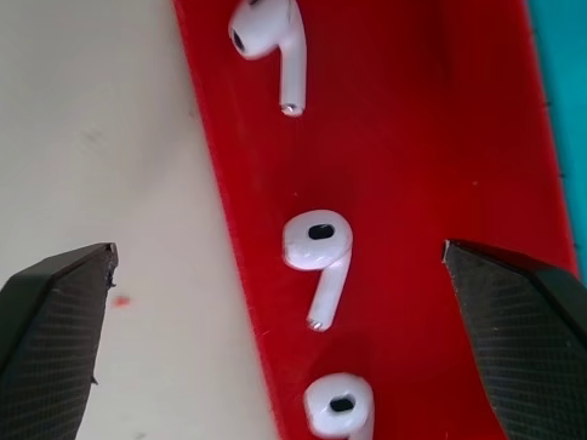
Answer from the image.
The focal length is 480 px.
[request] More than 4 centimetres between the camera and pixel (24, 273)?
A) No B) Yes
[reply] B
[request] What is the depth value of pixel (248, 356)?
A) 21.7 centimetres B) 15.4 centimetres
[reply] B
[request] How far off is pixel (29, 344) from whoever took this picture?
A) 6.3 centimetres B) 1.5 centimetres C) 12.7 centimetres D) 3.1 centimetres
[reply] A
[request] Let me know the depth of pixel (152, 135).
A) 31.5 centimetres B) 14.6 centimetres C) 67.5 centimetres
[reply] B
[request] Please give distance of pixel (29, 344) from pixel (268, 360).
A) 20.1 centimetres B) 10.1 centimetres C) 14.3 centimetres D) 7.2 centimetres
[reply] B
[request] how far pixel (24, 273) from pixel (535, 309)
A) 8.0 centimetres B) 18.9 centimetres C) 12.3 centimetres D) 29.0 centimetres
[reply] A
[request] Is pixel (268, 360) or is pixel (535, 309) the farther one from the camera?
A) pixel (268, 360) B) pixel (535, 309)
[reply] A
